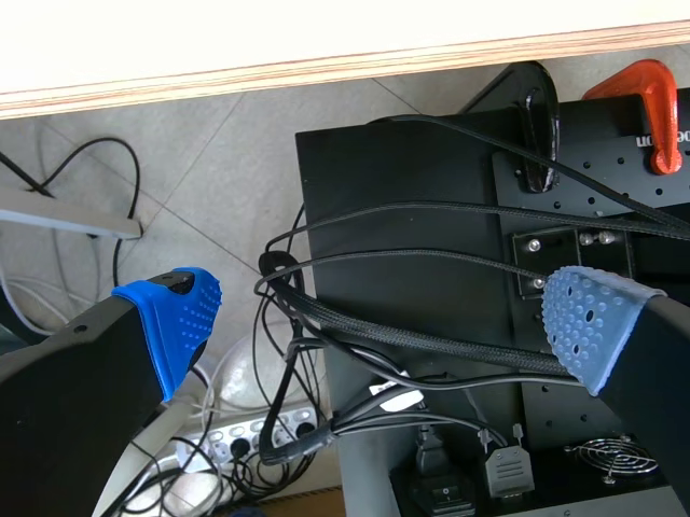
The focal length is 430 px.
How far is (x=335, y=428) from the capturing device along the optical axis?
345mm

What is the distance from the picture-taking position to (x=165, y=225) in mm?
882

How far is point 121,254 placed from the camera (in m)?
0.878

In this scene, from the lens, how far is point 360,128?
0.358 metres

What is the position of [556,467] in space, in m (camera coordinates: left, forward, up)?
(-0.170, 0.342, -0.164)

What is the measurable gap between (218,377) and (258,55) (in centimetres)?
86.1

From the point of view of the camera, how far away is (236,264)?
0.888m

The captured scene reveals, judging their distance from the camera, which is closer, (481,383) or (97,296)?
(481,383)

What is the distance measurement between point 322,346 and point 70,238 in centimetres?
76.9

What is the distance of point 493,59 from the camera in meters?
0.137

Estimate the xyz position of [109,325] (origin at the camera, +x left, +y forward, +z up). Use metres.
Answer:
(0.042, 0.075, -0.010)

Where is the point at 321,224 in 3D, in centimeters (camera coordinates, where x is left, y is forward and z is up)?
(2.2, 35.7, 3.6)

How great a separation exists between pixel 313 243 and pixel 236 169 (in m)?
0.592

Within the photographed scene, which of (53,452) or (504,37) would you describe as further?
(504,37)

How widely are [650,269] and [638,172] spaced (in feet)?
0.307

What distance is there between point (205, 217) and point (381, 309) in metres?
0.633

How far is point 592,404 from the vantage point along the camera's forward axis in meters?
0.366

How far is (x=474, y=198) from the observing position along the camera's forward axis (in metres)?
0.362

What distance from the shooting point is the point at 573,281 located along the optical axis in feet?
0.327

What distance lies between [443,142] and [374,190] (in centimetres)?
7.1

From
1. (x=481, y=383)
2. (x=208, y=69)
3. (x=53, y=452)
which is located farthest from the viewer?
(x=481, y=383)

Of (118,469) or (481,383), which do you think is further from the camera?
(118,469)

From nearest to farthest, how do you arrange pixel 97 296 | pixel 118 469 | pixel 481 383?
1. pixel 481 383
2. pixel 118 469
3. pixel 97 296
